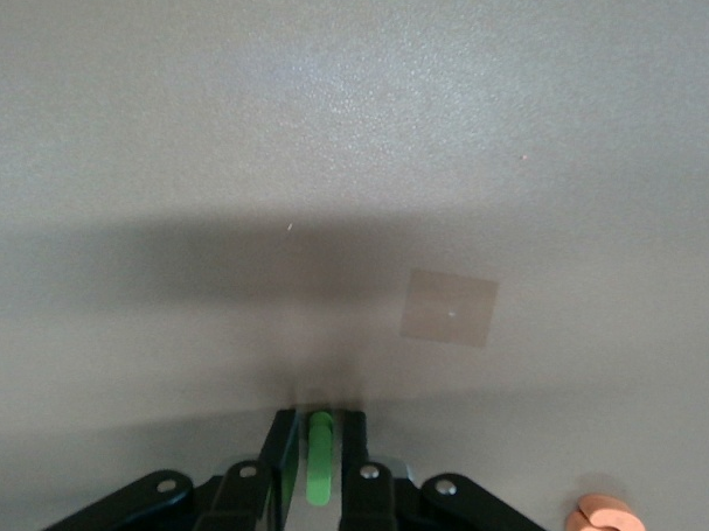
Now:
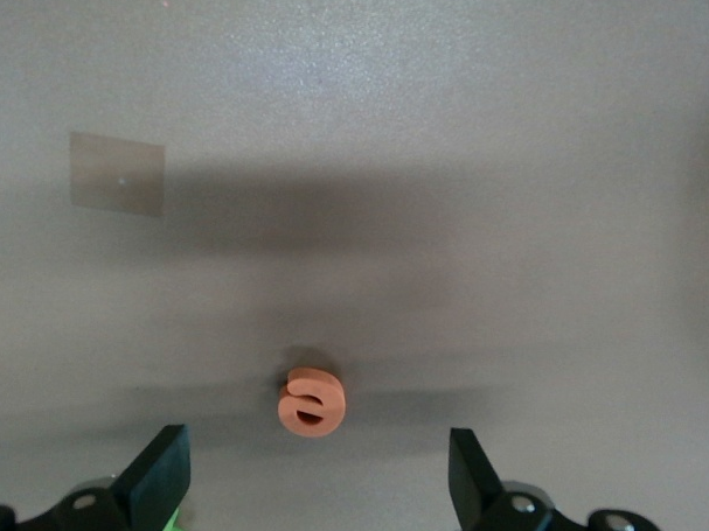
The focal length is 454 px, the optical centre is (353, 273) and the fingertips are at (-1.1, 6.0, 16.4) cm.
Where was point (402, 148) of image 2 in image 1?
out of view
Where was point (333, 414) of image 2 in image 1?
out of view
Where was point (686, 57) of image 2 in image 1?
out of view
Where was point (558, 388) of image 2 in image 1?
out of view
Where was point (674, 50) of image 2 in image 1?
out of view
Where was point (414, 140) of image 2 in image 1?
out of view
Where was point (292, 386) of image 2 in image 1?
[595, 517]
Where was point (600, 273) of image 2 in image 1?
out of view
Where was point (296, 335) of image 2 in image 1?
[588, 463]
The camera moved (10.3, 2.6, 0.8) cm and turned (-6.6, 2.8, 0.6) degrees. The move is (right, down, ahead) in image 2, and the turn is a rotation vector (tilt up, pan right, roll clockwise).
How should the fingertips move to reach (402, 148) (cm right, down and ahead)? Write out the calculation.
Same point in image 1: out of view, so can't triangulate
Depth ~ 15.0 cm
Right of the camera = (x - centre x) * depth / focal length = (402 - 353) * 15.0 / 454 = 1.6 cm
Down from the camera = (y - centre y) * depth / focal length = (148 - 273) * 15.0 / 454 = -4.1 cm
Offset = (right, down, depth) - fingertips = (1.6, -4.1, 15.0) - (-1.1, 6.0, 16.4) = (2.7, -10.1, -1.4) cm
Would closing now pinch that exact spot? no
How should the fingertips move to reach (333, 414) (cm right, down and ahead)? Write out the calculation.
Same point in image 1: out of view, so can't triangulate
Depth ~ 17.2 cm
Right of the camera = (x - centre x) * depth / focal length = (333 - 353) * 17.2 / 454 = -0.8 cm
Down from the camera = (y - centre y) * depth / focal length = (414 - 273) * 17.2 / 454 = 5.3 cm
Offset = (right, down, depth) - fingertips = (-0.8, 5.3, 17.2) - (-1.1, 6.0, 16.4) = (0.3, -0.7, 0.8) cm
Would closing now pinch that exact spot? maybe
